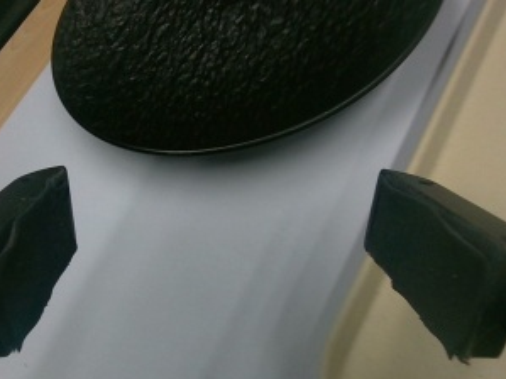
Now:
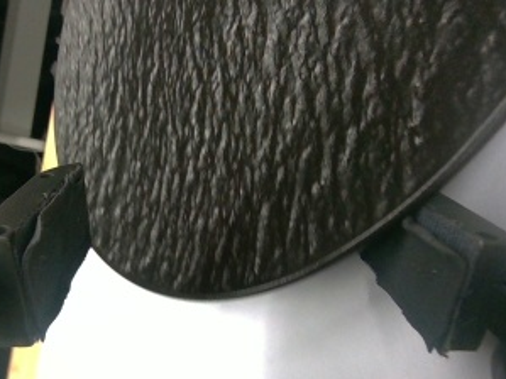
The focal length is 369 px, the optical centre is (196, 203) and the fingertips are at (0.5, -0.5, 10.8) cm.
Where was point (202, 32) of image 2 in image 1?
[212, 16]
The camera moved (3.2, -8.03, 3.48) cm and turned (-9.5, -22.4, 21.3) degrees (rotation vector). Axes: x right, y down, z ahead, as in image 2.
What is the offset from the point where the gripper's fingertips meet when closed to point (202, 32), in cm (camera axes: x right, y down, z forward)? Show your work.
Match in image 1: (212, 16)
Lens distortion: small
Corrected for the turn = (212, 16) rotated by (9.5, 22.4, -21.3) degrees = (275, -104)
Shift in y = -104 - 32 = -136 px
Pixels from centre = -104 - 203 = -307 px
Depth = (focal length * move down - pixels from centre * move ahead) / shift = (369 * (-8.03) - (-307) * 3.48) / (-136) = (-2963.07 - (-1068.36)) / (-136) = -1894.71 / (-136) = 13.9 cm
Right of the camera = (x - centre x) * depth / focal length = (202 - 196) * 13.9 / 369 = 0.2 cm
Down from the camera = (y - centre y) * depth / focal length = (32 - 203) * 13.9 / 369 = -6.4 cm
From the fingertips = (right, down, depth) - fingertips = (0.2, -6.4, 13.9) - (0.5, -0.5, 10.8) = (-0.3, -5.9, 3.1) cm
Would the fingertips close on that exact spot? no
